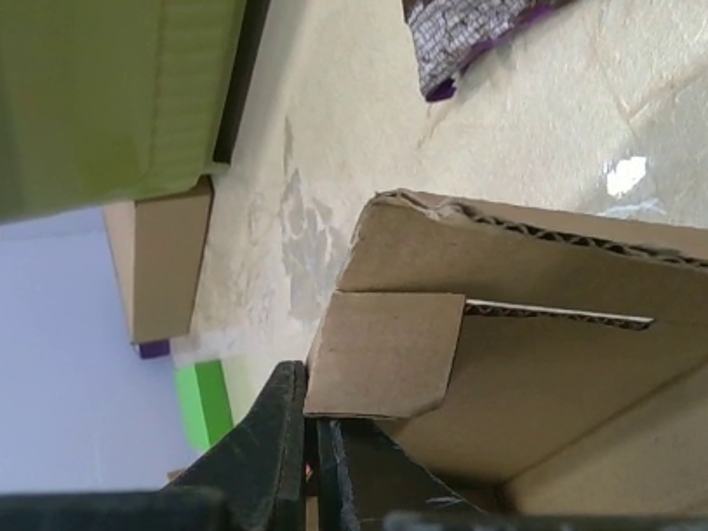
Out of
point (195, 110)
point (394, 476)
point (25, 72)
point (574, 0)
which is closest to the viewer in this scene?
point (394, 476)

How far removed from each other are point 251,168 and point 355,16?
0.583ft

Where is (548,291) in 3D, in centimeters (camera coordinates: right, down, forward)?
(3.0, 0.4, 10.8)

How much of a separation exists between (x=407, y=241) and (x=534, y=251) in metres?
0.02

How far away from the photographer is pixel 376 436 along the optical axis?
10.1 cm

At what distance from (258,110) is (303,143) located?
7.1 centimetres

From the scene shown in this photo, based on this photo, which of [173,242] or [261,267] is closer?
[261,267]

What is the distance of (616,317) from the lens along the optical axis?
4.63 inches

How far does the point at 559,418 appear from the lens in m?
0.16

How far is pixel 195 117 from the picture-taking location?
41.2 cm

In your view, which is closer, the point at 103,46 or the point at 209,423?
the point at 103,46

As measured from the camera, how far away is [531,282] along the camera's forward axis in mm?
105

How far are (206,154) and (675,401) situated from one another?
0.36 m

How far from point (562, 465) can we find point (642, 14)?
112 mm

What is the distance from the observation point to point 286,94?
0.36 metres

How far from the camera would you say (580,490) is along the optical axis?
0.18 metres

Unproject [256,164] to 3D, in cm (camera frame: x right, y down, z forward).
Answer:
(-6.1, -6.2, 42.8)

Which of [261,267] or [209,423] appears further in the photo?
[209,423]

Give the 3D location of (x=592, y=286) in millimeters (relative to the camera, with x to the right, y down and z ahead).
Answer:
(37, 3, 108)

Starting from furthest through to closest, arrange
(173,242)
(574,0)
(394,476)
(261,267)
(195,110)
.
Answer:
(173,242), (261,267), (195,110), (574,0), (394,476)

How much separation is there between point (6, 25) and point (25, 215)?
0.15 metres

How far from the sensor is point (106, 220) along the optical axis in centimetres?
74.4

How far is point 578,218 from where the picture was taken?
0.10 meters
